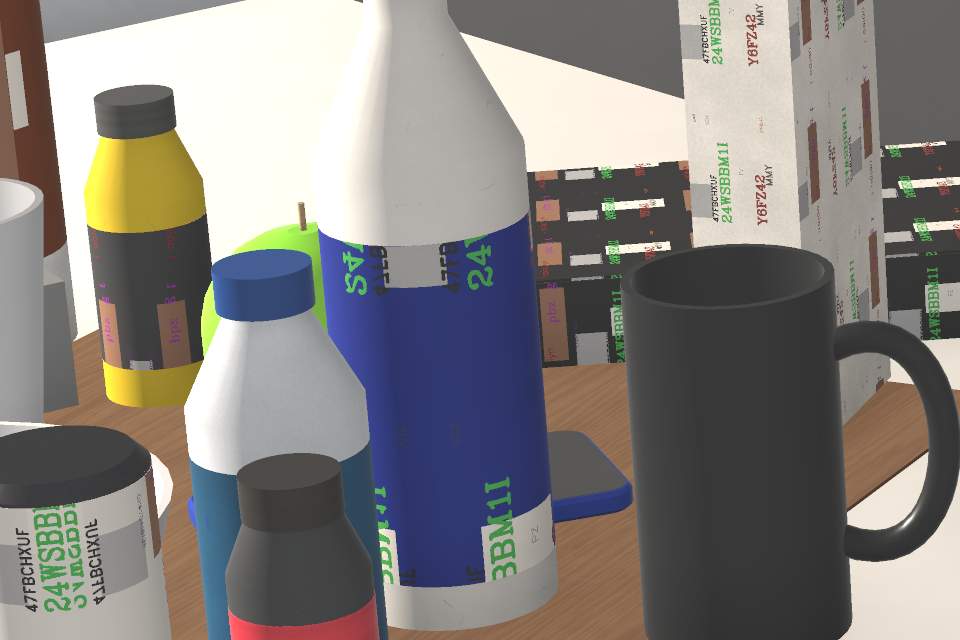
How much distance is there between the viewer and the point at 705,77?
132.1 cm

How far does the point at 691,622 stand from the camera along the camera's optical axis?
1186 millimetres

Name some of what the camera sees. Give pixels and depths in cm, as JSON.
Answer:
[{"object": "bottle", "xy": [146, 248], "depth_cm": 144.0}]

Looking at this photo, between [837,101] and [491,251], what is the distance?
20.5 cm

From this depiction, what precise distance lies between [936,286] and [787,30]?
189 millimetres

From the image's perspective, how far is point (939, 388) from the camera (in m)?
1.17

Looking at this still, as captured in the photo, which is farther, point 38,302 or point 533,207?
point 533,207

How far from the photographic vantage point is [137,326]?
1450 mm

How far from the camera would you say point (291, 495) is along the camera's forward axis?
108.5cm

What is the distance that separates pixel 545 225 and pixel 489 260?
0.33 metres

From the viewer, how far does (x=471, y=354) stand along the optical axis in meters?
1.20

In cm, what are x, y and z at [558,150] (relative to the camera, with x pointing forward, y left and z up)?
(176.5, -3.6, 7.8)

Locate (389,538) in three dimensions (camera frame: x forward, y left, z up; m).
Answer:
(1.224, 0.029, -0.069)

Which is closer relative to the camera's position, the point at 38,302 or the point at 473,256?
the point at 473,256

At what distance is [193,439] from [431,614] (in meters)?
0.12

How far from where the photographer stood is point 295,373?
113.3 centimetres

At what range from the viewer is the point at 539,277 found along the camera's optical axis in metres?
1.46

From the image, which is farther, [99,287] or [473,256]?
[99,287]
